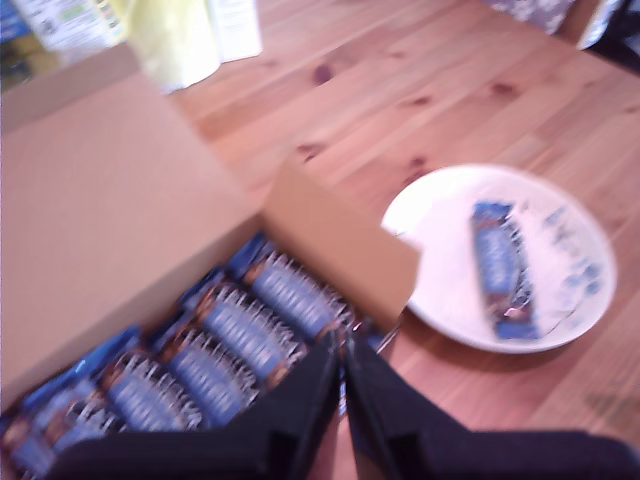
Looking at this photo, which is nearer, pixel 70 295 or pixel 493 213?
pixel 70 295

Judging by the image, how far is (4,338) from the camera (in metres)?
0.274

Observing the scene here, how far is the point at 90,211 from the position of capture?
304mm

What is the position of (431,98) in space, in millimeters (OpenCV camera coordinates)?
(129, -182, 561)

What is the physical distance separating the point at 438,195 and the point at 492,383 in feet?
0.590

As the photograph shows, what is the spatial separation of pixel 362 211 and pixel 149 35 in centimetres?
37.1

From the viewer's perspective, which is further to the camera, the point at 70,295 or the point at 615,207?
the point at 615,207

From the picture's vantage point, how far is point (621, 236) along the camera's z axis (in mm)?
440

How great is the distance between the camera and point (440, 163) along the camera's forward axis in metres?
0.498

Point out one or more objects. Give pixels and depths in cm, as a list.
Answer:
- snackbar (502,268): 39.2 cm
- carton box (121,230): 30.9 cm

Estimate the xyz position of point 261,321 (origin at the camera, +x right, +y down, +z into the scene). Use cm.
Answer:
(-4.7, 5.5, 32.8)

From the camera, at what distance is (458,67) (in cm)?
59.5

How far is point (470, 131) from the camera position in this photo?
20.70 inches

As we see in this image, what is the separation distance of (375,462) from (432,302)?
0.302m

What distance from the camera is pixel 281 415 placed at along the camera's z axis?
8.4cm

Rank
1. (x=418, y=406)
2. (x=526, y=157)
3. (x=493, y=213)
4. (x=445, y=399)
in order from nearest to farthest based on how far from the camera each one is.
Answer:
(x=418, y=406) < (x=445, y=399) < (x=493, y=213) < (x=526, y=157)

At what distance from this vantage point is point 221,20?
56.6cm

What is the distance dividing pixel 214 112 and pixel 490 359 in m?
0.413
